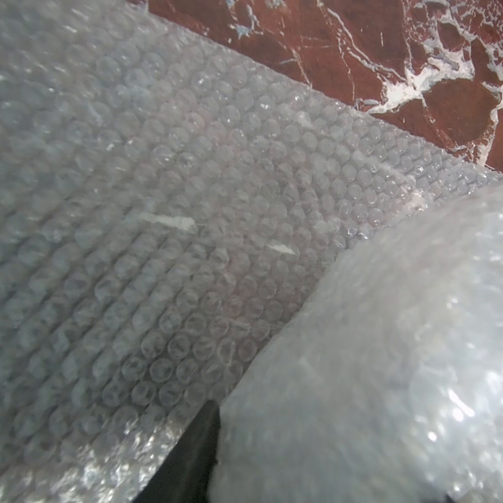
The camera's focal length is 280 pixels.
Q1. Shift the hand to face the sheet @ (x=106, y=196): how much over and up or down? Measure in centimeters.
A1. 7.5 centimetres to the left, 5.4 centimetres up

Q2. How far does the hand have to reach forward to get level with the sheet @ (x=106, y=196)? Measure in centimeters.
A2. Approximately 5.0 centimetres

